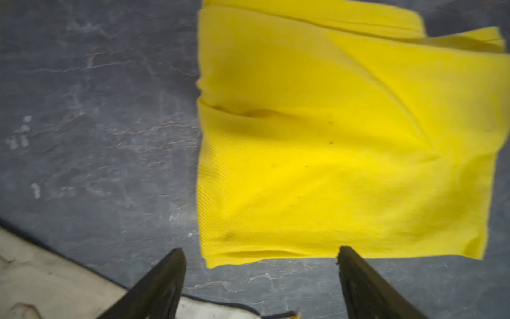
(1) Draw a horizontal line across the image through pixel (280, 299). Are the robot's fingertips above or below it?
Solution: In the image, the robot's fingertips are above pixel (280, 299).
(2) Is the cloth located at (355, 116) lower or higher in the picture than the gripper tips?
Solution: The cloth located at (355, 116) is higher in the picture.
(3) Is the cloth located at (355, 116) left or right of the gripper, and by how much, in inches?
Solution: 3.7 inches right or so.
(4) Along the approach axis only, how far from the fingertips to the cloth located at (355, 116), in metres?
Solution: Still 0.107 metres.
